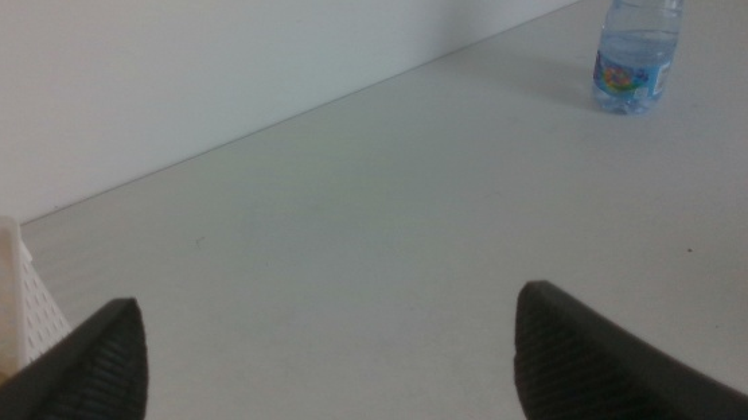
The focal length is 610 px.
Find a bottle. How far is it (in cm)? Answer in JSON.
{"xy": [639, 30], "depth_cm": 54.4}
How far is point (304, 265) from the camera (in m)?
0.531
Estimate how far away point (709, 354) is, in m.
0.419
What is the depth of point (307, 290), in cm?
51.3
